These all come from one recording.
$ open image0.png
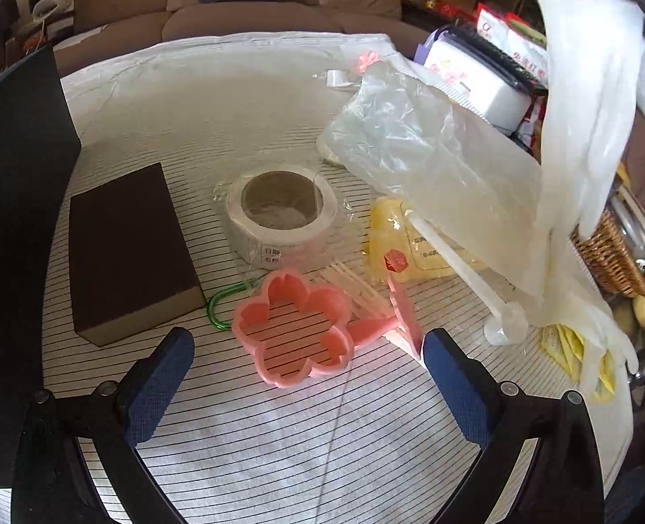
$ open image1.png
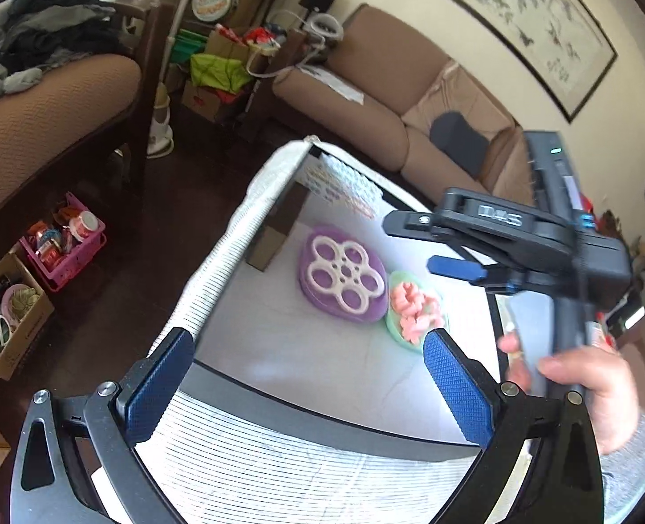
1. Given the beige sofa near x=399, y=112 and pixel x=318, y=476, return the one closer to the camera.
Pixel x=318, y=476
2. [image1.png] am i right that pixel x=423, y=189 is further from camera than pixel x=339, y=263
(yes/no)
Yes
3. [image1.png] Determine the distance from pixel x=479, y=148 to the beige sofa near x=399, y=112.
19.9 inches
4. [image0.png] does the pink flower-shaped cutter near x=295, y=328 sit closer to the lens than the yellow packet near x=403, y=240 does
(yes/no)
Yes
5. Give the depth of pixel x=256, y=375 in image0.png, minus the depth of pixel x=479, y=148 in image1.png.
-45.1 inches
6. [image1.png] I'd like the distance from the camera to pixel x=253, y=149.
46.5 inches
